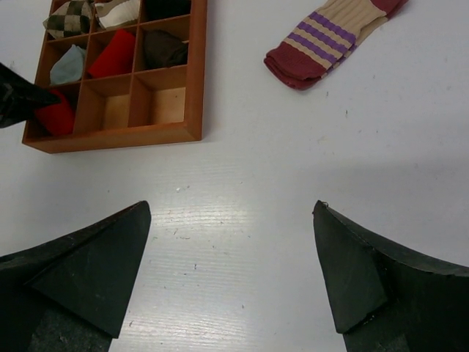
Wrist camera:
**Question:** how far ahead along the gripper direction is the sock at pixel (327,36)
Measure in metres. Round it.
**Answer:** 0.31 m

**Question:** Sideways distance, fingertips to the sock at pixel (327,36) in metres? Round it.
**Answer:** 0.12 m right

